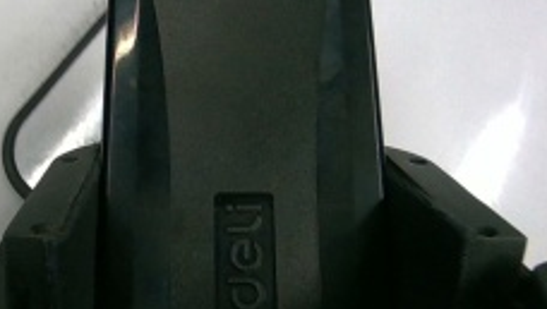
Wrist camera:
What is the true 3D distance from the point at (1, 180) to the point at (358, 39)? Answer in a sentence.
It comes to 11 cm.
How far is the point at (164, 245) from me, looking through this camera? Tell me briefly.
About 8 cm.
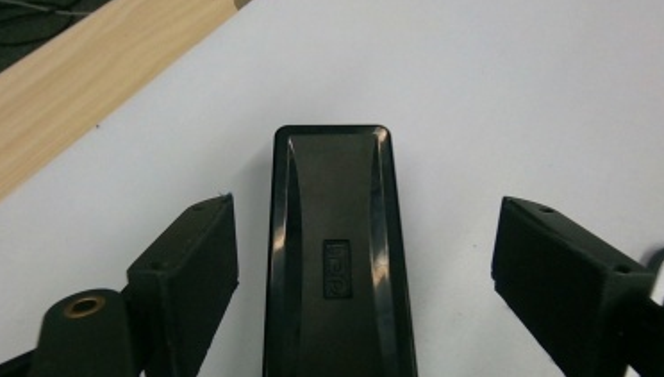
What is the true 3D distance from the point at (568, 313) to the point at (159, 374)? Answer in a sentence.
It comes to 8 cm.
How far is the point at (159, 374) from me, looking through this camera? Tell me briefly.
About 7 cm.
